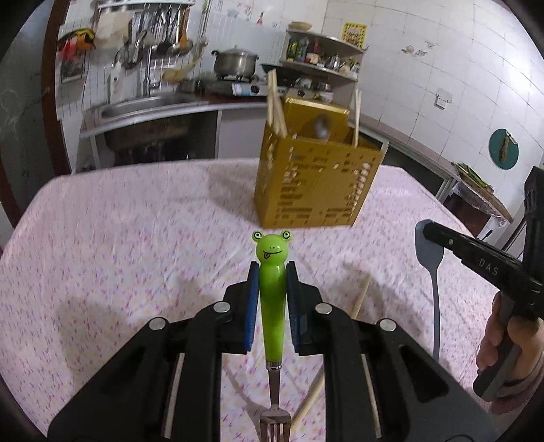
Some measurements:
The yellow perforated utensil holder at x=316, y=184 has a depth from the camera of 25.4cm.
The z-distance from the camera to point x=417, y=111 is 132.7cm.
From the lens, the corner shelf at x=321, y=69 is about 144.2cm away.
